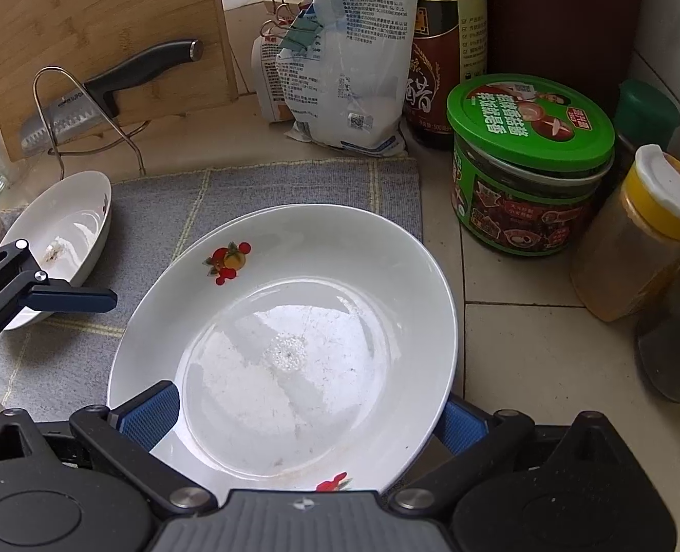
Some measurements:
Question: As seen in the photo, which lies farther from the camera: the spot at (443,332) or the tiled counter at (522,335)? (Use not visible if it's out of view.)
Answer: tiled counter at (522,335)

